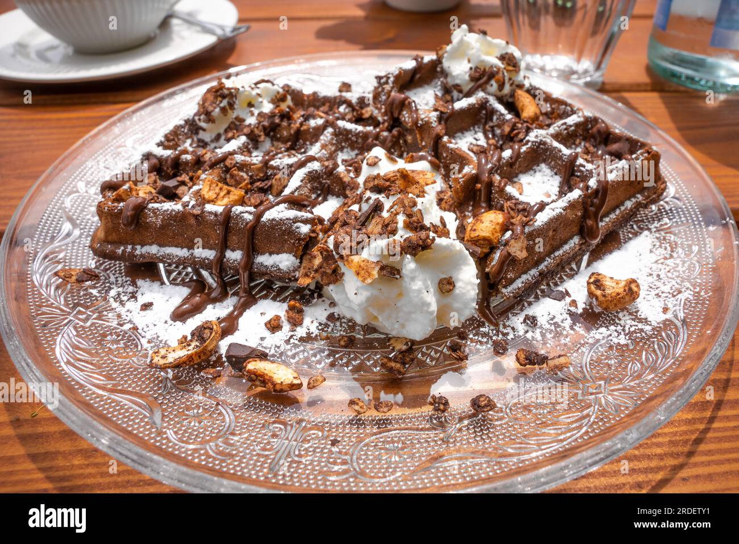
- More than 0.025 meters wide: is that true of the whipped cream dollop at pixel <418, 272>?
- yep
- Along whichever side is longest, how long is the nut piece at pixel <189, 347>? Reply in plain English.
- around 0.024 meters
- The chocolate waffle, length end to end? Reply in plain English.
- About 0.194 meters, I think.
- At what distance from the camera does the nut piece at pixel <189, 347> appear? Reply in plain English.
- Maybe 0.266 meters.
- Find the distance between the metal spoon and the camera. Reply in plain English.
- It's roughly 0.429 meters from the lens.
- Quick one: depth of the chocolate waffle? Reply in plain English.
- Depth: 0.310 meters.
